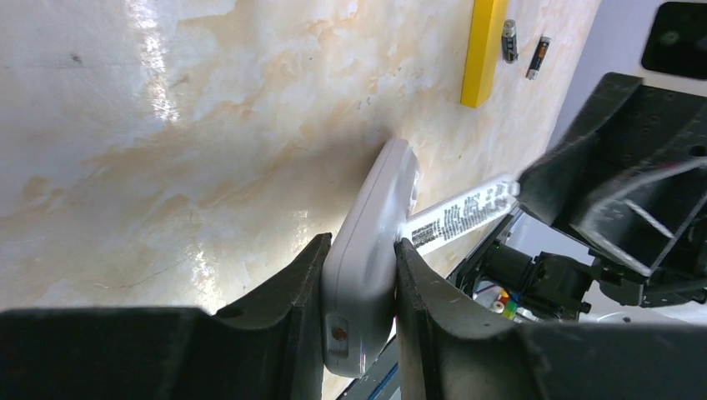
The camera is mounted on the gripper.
- What is the distance between the camera and the surface at <319, 179>? Answer in a sentence.
- The camera is 7.0 in from the surface at <319, 179>.
- In three-dimensional space, how far apart are the surface at <555, 263> and the surface at <297, 143>? Tell me briefly.
- ~18.2 in
- Of the two, the surface at <297, 143> and the surface at <349, 197>, which is closest to the camera? Tell me briefly.
- the surface at <297, 143>
- Depth to the surface at <79, 32>, please. Tell me briefly.
- Depth: 3.3 in.
- Of the surface at <655, 279> and the surface at <531, 96>, which one is farther from the camera? Answer in a sentence.
- The surface at <531, 96> is further.
- How far is the surface at <531, 96> away from the surface at <349, 197>? Tell me briefly.
- Straight line: 13.3 in.
- Need depth of the surface at <555, 263> from the camera. Tell me briefly.
- 19.4 in.
- Calculate the distance from the surface at <655, 279> to the surface at <79, 32>. Tell me briefly.
- Looks like 15.4 in.
